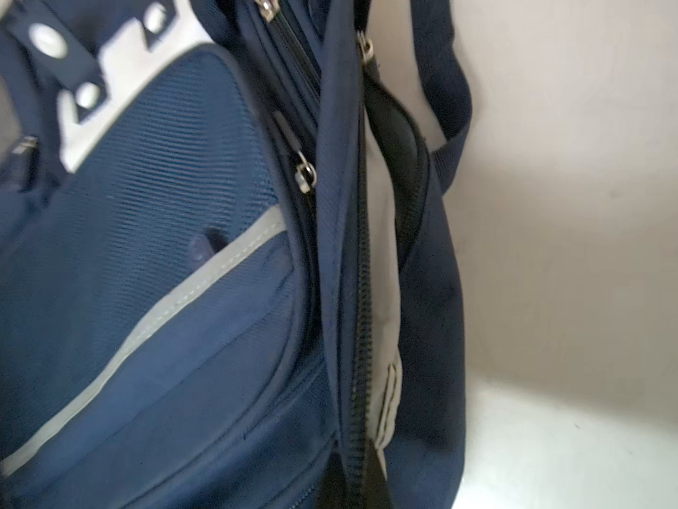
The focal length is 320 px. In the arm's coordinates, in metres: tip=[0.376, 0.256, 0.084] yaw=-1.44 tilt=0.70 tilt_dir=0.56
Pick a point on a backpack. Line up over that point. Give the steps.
Backpack: pixel (190, 293)
Spot straight below the gripper: (394, 408)
Gap right in the image: about -0.059 m
Gap up in the image: about 0.048 m
Image right, in the arm's axes = (cos(yaw), sin(yaw)) = (cos(-1.44), sin(-1.44)) = (0.130, -0.991)
Image up, in the arm's axes = (-sin(yaw), cos(yaw)) = (0.991, 0.130)
Move = gap right * image right + gap up * image up = -0.059 * (0.130, -0.991) + 0.048 * (0.991, 0.130) = (0.040, 0.065) m
Target = tip + move = (0.376, 0.256) + (0.040, 0.065) = (0.416, 0.321) m
Distance to move = sqrt(0.040^2 + 0.065^2) = 0.076 m
Already lined up (within 0.02 m)? 0.076 >= 0.02, so no
